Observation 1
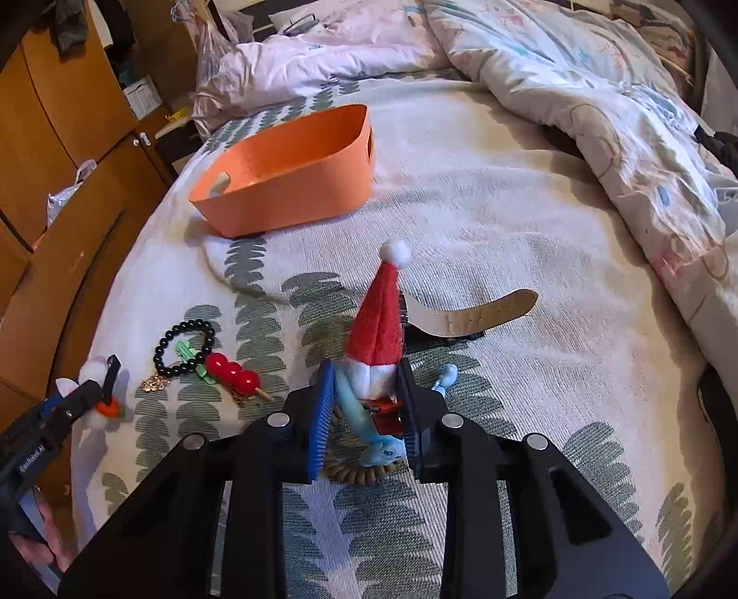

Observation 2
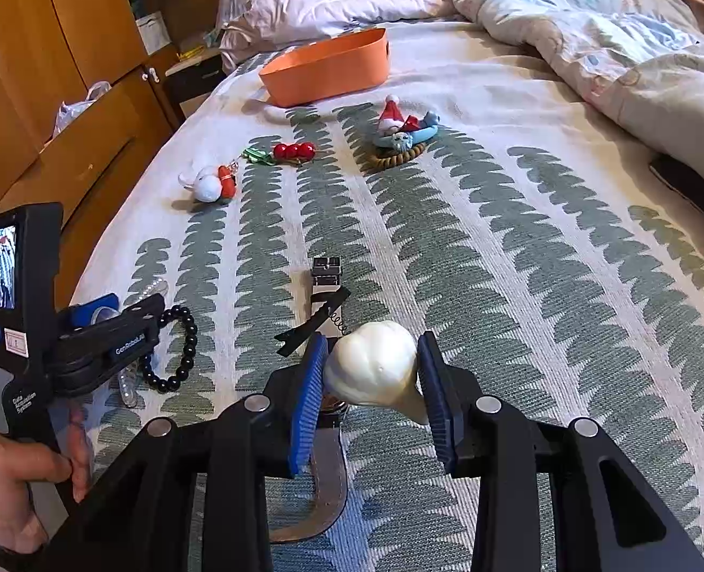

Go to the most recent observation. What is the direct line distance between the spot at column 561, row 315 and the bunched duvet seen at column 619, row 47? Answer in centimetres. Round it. Approx. 43 cm
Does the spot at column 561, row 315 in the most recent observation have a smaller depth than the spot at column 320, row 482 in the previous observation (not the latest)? No
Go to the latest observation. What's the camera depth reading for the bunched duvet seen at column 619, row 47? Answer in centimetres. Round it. Approx. 25 cm
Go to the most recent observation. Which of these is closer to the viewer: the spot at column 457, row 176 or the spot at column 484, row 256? The spot at column 484, row 256
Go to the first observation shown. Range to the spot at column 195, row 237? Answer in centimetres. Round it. Approx. 30 cm
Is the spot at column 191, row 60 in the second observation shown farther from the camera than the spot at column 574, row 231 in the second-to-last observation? Yes
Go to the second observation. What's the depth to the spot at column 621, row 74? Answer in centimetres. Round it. Approx. 25 cm
